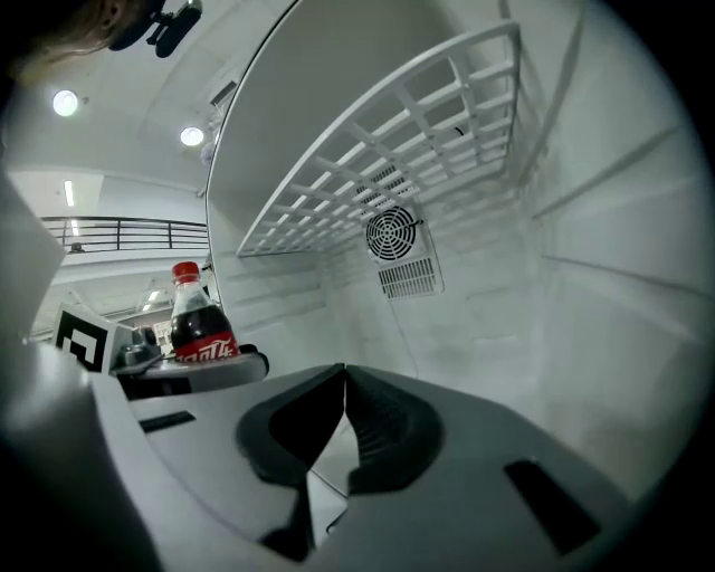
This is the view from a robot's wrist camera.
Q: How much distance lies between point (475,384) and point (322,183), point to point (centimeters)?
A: approximately 32.7 cm
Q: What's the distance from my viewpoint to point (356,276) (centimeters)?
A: approximately 30.9 cm
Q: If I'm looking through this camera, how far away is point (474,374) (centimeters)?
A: approximately 19.9 cm
